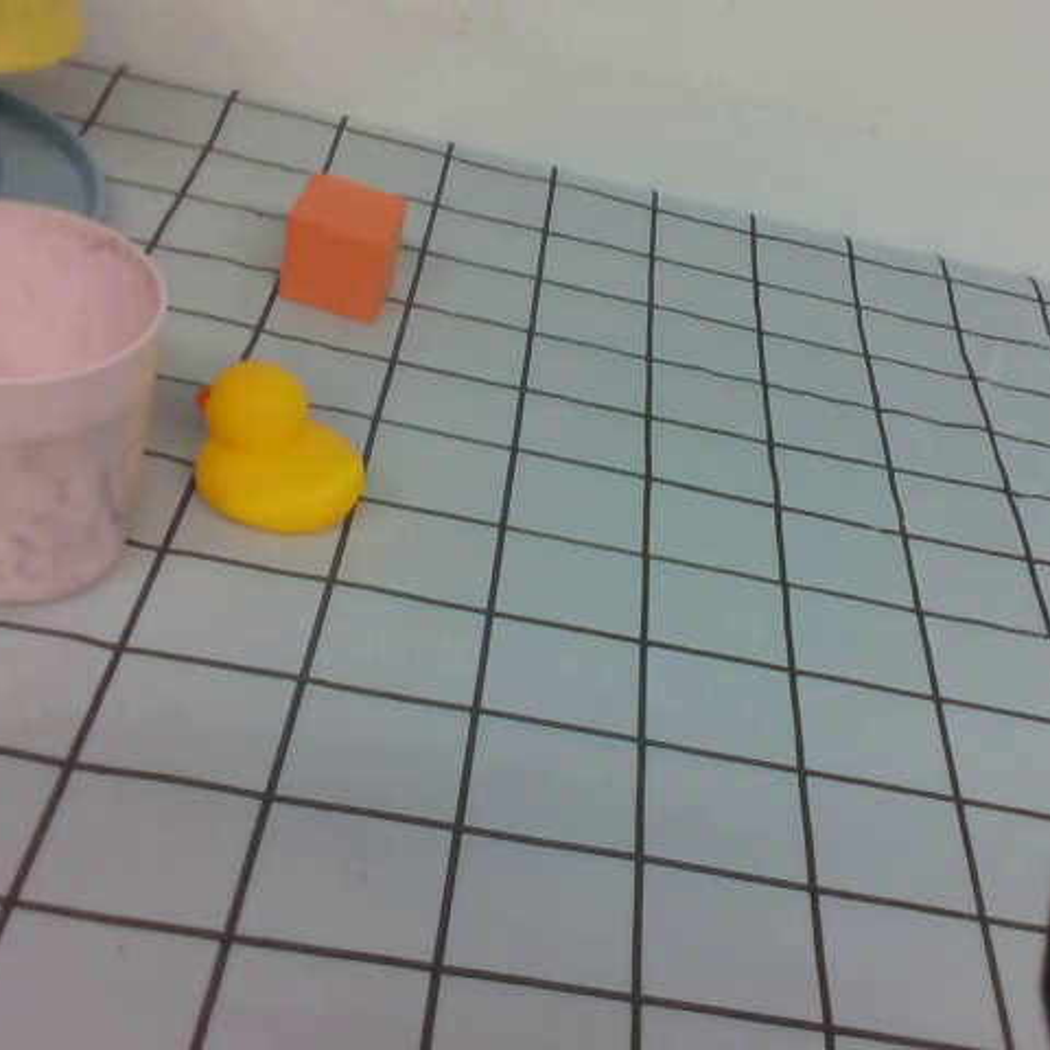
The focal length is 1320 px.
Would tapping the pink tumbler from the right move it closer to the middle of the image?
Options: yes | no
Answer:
no
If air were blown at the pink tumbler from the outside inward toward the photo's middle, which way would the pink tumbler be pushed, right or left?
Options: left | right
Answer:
right
